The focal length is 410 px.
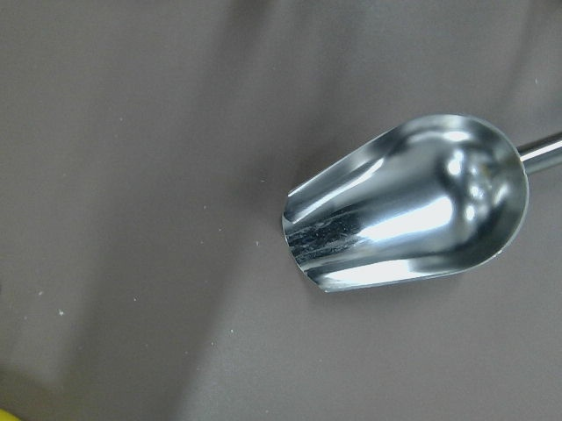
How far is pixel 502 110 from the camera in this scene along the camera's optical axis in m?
0.281

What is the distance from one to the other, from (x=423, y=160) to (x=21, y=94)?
274mm

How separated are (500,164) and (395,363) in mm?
149

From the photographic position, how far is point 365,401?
0.282m

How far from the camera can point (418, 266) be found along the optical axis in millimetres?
259

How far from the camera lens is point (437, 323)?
11.11 inches

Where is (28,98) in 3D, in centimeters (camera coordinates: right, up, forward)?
(-17.4, 7.6, 27.8)

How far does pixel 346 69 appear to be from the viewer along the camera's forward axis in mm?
280

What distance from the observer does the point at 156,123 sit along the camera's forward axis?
10.99 inches

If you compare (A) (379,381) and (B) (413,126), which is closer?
(B) (413,126)

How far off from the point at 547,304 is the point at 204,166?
25.8 centimetres

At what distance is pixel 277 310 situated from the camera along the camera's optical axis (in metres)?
0.281

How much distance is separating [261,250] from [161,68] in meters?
0.143

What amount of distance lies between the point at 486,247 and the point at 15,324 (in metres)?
0.314

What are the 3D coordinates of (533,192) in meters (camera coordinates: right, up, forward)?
(0.175, 0.012, 0.282)

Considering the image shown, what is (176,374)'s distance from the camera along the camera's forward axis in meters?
0.281

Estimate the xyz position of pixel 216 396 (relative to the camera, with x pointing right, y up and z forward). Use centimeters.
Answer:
(-4.5, -13.0, 28.1)

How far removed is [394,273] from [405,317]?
0.042 metres

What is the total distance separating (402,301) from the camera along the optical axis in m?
0.282

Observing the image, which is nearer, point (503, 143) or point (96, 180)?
point (503, 143)
